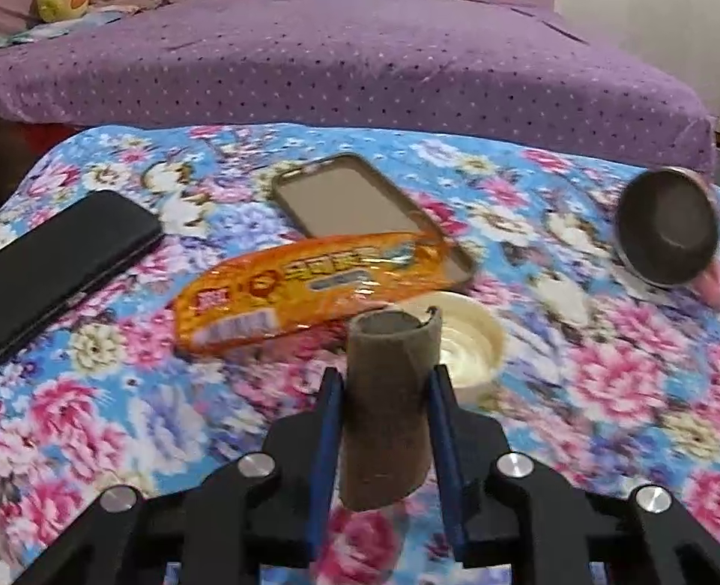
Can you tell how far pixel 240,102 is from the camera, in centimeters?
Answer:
About 87.8 centimeters.
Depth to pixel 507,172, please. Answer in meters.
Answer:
Looks like 0.339 meters.
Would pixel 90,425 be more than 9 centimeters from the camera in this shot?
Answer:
yes
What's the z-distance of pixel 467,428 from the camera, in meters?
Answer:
That's 0.089 meters.
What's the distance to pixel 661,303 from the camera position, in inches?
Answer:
9.7 inches or so.
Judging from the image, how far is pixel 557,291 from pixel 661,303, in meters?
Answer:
About 0.074 meters, straight-line.
